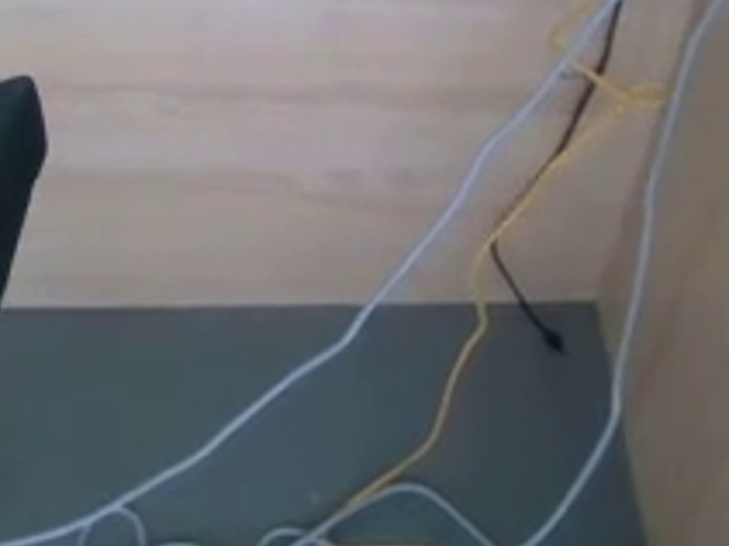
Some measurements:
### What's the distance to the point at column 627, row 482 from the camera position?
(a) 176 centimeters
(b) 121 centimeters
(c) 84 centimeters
b

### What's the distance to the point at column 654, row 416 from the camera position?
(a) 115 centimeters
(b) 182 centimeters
a

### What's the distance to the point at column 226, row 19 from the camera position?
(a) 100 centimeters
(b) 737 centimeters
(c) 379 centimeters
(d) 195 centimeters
a

